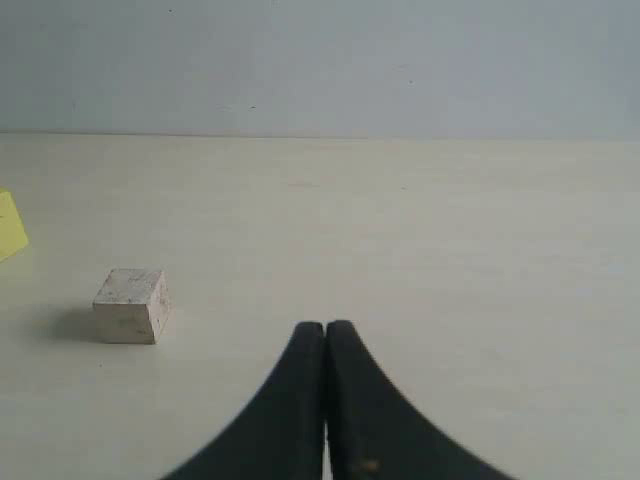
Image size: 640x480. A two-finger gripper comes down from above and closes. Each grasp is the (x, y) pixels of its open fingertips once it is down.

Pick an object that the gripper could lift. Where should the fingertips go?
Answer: [[93, 323], [178, 316]]

